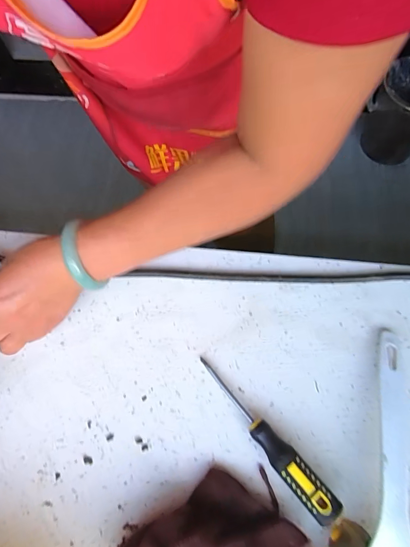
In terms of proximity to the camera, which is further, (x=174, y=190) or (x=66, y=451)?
(x=66, y=451)

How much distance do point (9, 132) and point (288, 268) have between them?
157.2 cm

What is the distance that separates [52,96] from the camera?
61.39 inches

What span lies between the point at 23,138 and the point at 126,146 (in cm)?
120.7

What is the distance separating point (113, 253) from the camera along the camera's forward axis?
0.917 ft

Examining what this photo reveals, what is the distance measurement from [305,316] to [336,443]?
0.119 m

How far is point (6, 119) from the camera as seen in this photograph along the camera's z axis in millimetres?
1493

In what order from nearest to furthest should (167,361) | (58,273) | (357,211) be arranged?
(58,273)
(167,361)
(357,211)

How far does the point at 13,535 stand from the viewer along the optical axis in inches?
11.43

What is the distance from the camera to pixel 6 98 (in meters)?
1.522

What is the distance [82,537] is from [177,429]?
0.385 feet

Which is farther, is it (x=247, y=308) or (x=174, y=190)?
(x=247, y=308)

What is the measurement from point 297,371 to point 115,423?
181 millimetres

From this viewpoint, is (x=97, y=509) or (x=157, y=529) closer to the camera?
(x=157, y=529)

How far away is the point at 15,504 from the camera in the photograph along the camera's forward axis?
0.981 feet

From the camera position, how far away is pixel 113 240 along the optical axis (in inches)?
10.93

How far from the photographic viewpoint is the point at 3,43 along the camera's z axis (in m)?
1.583

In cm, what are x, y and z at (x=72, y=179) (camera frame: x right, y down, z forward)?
(-55.0, -38.8, 141.8)

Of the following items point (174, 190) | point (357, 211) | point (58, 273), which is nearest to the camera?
point (174, 190)

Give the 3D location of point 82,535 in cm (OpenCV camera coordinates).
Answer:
(-10.5, 22.6, 28.8)

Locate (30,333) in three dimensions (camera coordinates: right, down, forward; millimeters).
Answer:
(-162, 56, 316)

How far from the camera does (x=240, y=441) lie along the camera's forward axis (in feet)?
1.009

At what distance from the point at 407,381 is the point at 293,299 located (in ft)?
0.428
